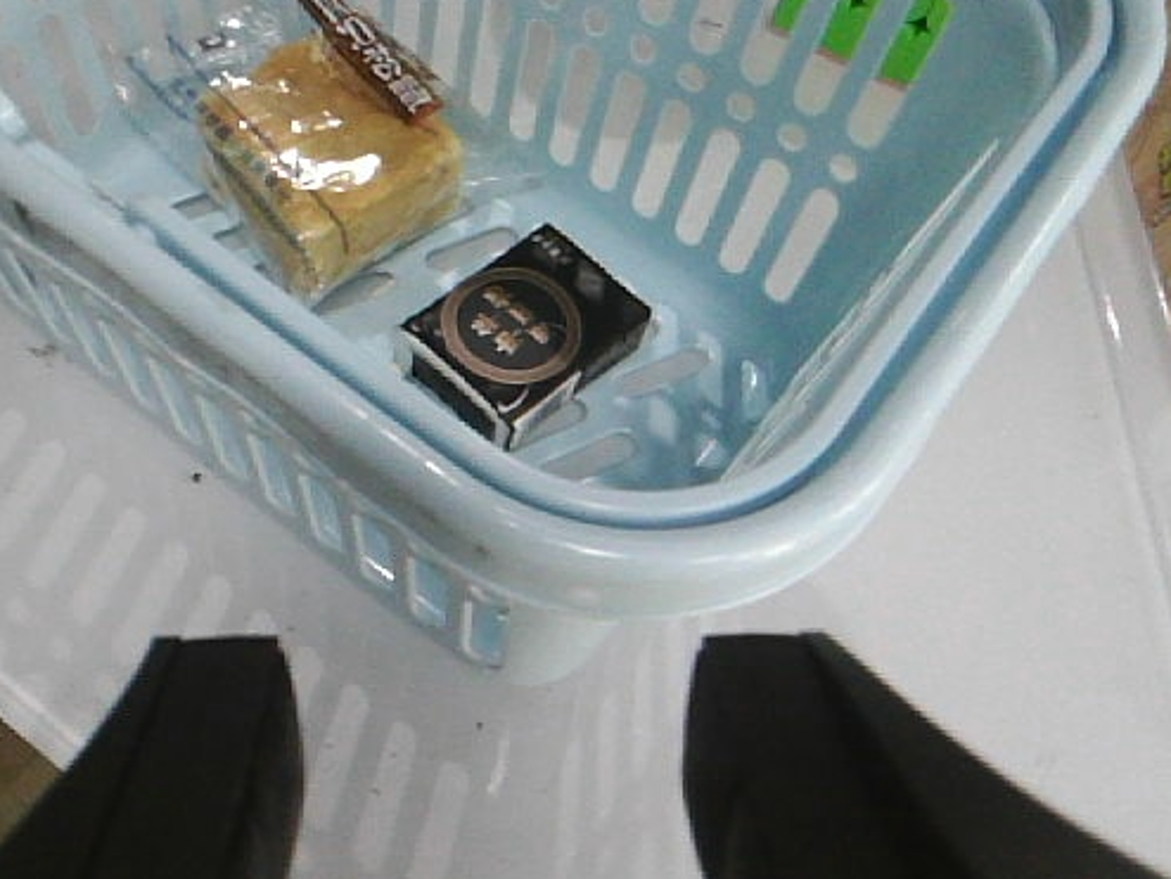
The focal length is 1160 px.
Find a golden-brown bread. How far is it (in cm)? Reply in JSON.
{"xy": [337, 178], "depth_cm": 39.9}
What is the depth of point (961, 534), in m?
0.407
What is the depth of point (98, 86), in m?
0.423
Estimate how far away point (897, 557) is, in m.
0.400
